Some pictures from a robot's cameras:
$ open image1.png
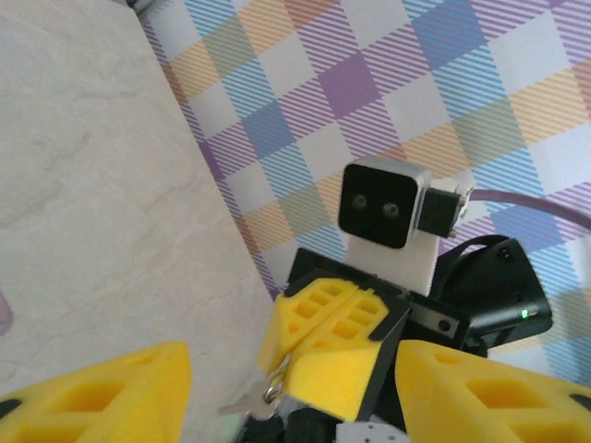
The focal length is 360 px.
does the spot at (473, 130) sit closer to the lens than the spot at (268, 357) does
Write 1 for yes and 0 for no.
0
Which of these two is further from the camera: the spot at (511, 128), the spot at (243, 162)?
The spot at (243, 162).
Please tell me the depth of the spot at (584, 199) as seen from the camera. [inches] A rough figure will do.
23 inches.
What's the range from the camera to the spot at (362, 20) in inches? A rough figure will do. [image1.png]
24 inches.
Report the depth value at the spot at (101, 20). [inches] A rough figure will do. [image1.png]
23 inches.
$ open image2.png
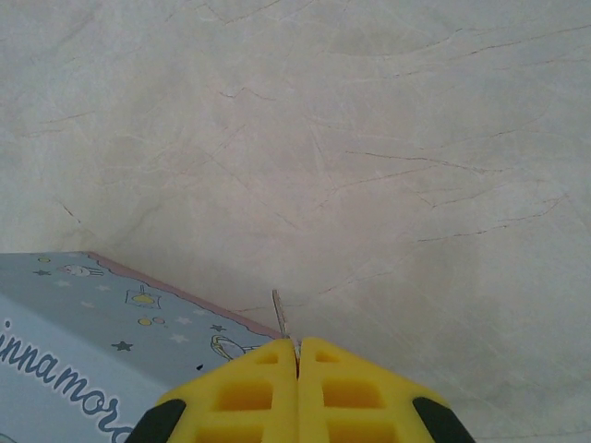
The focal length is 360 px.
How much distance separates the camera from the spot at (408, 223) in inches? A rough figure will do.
6 inches.
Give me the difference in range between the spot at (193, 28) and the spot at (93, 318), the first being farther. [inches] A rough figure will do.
3 inches.
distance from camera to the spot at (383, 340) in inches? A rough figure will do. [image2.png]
6 inches.
